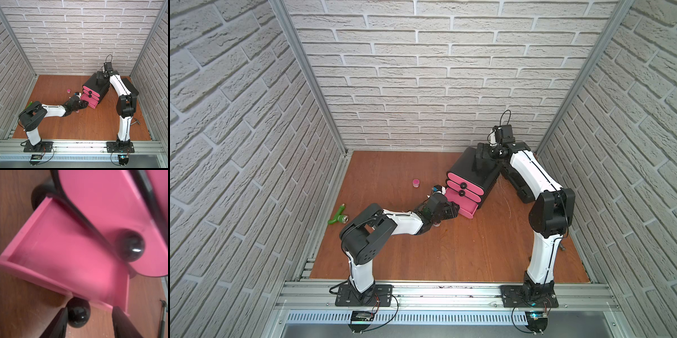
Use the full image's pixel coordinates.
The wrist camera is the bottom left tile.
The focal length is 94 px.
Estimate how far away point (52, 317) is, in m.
0.12
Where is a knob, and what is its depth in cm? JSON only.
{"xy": [78, 313], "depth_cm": 8.9}
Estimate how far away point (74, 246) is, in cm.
12.4
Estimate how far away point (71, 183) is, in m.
0.08
